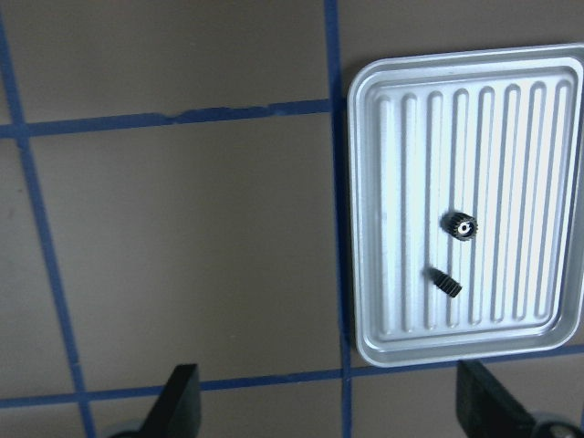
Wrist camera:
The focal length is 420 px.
Prompt: Give me the depth of the spot at pixel <311, 82>. [cm]
Response: 31.8

Prompt: Would you say the spot at pixel <141, 264> or the spot at pixel <179, 18> is farther from the camera?
Response: spot at pixel <141, 264>

Prompt: Say the depth of the spot at pixel <469, 106>. [cm]
Response: 32.6

Prompt: the depth at the spot at pixel <133, 98>? [cm]
Response: 31.5

Prompt: Guess how far the spot at pixel <400, 27> is from the lens. [cm]
Response: 31.0

Prompt: What's the z-distance of the spot at pixel <127, 173> from the camera? [cm]
Response: 33.1

Prompt: Determine the distance from the spot at pixel <141, 264> to the spot at pixel <400, 27>. [cm]
Response: 27.4

Prompt: Tell me how far it is between the spot at pixel <127, 173> and the spot at pixel <133, 98>. [cm]
Response: 5.8

